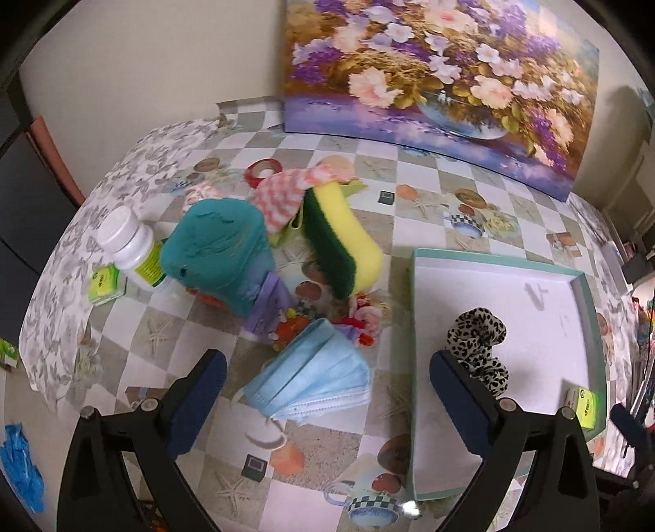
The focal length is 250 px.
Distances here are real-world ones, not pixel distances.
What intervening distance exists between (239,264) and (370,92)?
357 mm

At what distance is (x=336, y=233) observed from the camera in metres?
0.20

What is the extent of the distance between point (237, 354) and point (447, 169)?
1.304 ft

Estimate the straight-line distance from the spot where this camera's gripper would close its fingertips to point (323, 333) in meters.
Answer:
0.04

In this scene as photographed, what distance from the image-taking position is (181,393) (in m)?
0.07

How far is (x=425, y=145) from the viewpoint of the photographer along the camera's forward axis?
0.36 m

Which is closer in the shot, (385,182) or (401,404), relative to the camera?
(401,404)

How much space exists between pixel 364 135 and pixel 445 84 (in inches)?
6.86

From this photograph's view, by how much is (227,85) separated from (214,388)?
2.043ft

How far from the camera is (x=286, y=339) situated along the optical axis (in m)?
0.20

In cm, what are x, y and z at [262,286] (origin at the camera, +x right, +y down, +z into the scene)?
(-6.0, 0.5, 23.1)

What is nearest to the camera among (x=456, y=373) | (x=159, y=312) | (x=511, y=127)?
(x=456, y=373)

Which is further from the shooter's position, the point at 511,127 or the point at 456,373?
the point at 511,127

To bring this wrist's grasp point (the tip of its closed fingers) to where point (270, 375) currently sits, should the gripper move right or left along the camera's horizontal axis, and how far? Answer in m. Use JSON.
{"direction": "left", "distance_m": 0.041}

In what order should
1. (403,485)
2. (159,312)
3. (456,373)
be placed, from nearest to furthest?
(456,373) < (403,485) < (159,312)

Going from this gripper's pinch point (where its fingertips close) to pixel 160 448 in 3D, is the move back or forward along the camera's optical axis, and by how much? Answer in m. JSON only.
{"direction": "back", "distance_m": 0.085}

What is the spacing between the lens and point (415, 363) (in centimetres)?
18.7

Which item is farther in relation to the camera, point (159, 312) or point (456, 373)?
point (159, 312)

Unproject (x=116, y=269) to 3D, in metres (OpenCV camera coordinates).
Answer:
(-0.280, -0.016, 0.247)

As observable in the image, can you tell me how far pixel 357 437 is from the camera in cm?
18.4

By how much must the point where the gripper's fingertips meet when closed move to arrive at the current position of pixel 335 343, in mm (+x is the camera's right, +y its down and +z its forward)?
(6, 8, 40)

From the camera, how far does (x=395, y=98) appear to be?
1.045 ft

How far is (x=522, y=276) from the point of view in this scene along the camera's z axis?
248 mm

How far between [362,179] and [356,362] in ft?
0.84

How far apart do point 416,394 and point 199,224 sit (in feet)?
0.73

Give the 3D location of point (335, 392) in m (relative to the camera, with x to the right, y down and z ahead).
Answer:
(0.006, 0.085, 0.179)

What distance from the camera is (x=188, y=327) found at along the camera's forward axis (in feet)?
0.77
